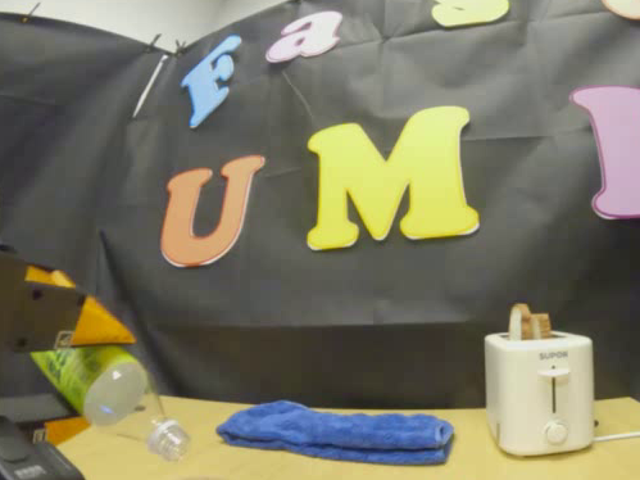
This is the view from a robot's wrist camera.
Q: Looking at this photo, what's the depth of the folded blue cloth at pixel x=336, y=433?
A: 489mm
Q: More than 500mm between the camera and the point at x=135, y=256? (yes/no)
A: Yes
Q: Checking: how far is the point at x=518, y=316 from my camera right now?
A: 527mm
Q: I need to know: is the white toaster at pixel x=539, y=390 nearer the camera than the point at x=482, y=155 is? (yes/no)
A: Yes
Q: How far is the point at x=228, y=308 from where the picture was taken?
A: 916mm
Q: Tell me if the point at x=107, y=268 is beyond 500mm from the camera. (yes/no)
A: Yes
